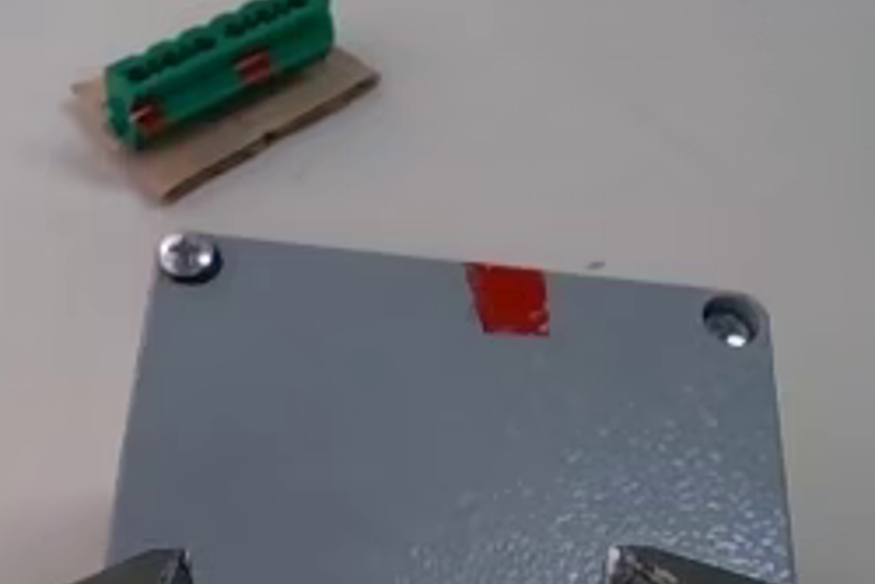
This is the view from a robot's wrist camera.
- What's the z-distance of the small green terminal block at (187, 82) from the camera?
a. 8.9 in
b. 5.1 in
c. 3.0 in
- a.
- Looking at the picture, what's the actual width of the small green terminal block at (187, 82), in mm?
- 14 mm
